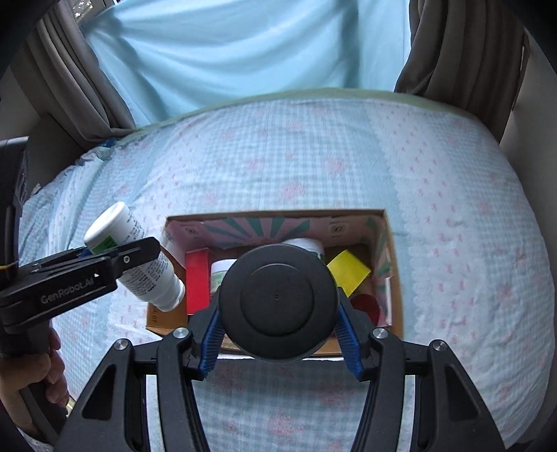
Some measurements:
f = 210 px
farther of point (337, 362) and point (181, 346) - point (337, 362)
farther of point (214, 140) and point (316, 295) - point (214, 140)
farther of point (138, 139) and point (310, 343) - point (138, 139)
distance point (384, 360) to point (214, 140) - 22.4 inches
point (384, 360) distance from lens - 2.3 inches
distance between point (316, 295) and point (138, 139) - 34.1 inches
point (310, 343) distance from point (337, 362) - 8.9 inches
